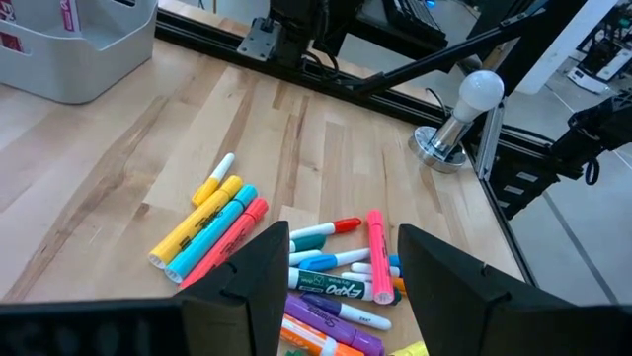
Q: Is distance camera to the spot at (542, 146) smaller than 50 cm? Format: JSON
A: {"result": false}
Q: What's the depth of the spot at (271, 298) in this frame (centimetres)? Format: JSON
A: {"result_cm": 8}
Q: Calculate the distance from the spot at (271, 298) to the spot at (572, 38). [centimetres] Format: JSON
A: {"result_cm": 432}
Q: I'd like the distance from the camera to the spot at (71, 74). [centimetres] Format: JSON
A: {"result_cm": 33}
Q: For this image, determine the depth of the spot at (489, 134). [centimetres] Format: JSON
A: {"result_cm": 55}
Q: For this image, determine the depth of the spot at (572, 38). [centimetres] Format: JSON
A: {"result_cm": 321}
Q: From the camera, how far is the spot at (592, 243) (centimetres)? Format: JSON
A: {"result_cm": 207}
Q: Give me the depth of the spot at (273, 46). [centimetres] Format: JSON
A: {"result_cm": 55}
